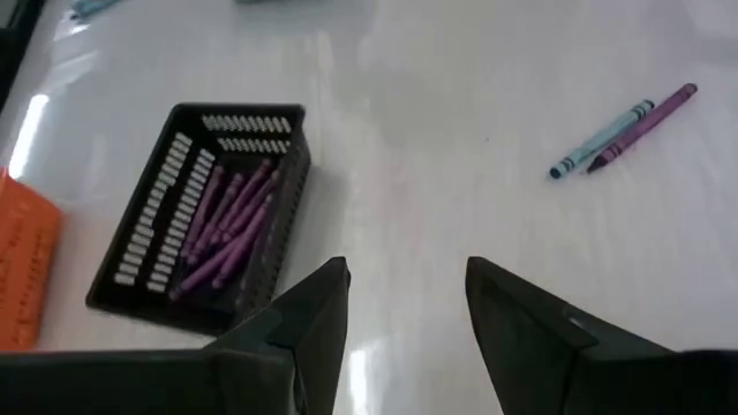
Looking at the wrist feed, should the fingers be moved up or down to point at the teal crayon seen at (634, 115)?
Up

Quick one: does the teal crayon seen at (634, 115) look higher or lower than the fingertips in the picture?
Higher

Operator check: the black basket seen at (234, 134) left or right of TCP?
Left

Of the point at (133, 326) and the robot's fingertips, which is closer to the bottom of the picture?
The point at (133, 326)

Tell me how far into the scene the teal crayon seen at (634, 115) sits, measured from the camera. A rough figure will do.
25 cm

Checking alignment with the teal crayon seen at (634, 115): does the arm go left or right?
Right

